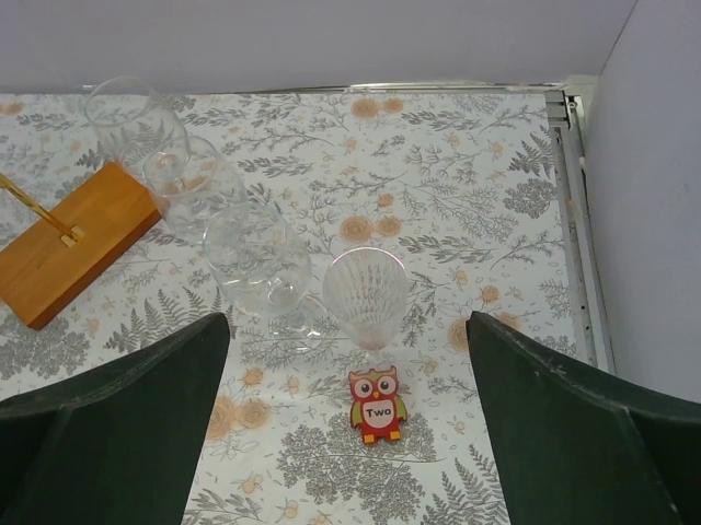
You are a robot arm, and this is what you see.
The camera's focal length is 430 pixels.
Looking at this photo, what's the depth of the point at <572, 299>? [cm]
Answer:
Close to 46.8 centimetres.
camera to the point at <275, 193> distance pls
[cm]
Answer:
Maybe 56.6 centimetres.
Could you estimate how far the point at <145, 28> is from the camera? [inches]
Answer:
Depth: 23.4 inches.
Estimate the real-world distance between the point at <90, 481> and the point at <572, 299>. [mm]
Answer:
They're about 489 millimetres apart.
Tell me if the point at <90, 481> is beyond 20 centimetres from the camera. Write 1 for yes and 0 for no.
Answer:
0
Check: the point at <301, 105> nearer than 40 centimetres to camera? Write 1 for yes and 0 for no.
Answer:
0
